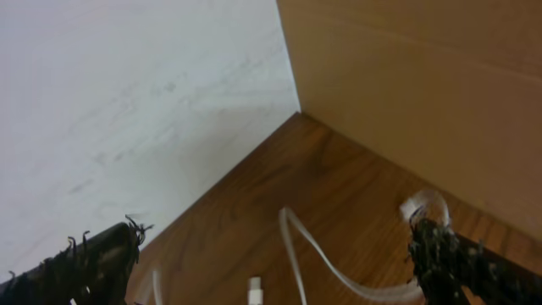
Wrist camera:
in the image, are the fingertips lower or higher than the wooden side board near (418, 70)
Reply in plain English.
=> In the image, the fingertips appear lower than the wooden side board near (418, 70).
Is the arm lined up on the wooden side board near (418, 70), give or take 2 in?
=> Nope.
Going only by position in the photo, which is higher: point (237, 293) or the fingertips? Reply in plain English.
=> The fingertips are higher in the photo.
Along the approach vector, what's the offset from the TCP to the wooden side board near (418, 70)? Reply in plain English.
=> Projected onto the approach axis, the distance from the fingertips to the wooden side board near (418, 70) comes to 17.0 cm.
